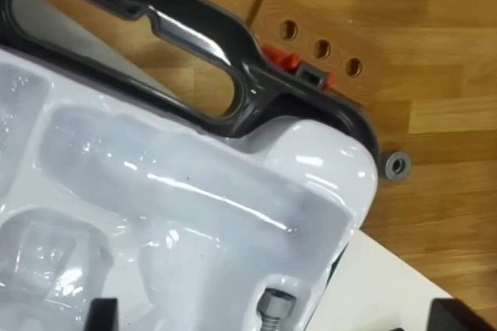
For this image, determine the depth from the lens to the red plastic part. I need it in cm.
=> roughly 26.7 cm
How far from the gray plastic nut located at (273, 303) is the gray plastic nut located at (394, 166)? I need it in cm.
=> roughly 25.2 cm
